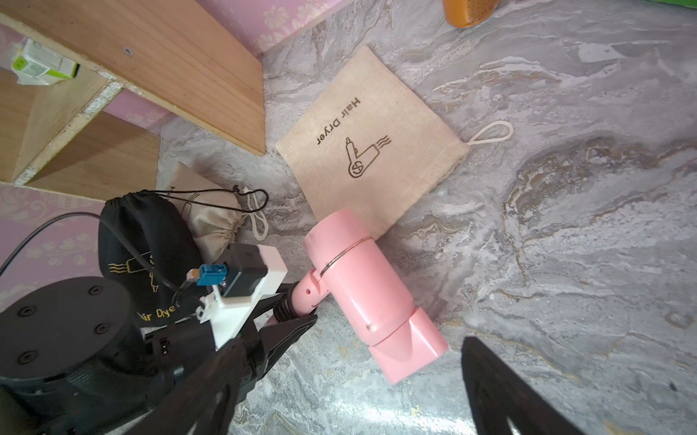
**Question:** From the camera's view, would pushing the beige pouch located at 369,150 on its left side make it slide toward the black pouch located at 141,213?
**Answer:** no

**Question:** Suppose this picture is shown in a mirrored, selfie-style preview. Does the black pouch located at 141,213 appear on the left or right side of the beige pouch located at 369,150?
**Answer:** right

